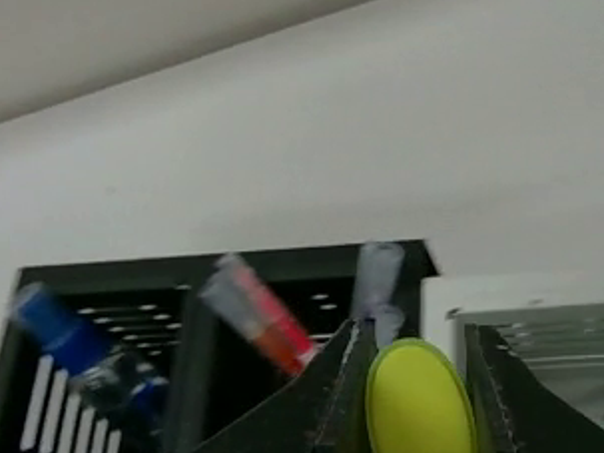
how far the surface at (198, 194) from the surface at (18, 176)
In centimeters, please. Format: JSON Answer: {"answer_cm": 14}
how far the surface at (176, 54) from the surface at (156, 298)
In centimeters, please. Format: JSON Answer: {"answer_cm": 28}
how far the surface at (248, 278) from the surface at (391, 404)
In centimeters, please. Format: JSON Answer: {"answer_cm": 21}
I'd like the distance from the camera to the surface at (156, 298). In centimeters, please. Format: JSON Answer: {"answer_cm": 35}
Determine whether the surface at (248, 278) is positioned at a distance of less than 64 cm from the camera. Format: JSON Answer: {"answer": true}
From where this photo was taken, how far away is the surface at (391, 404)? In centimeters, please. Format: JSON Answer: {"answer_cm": 12}
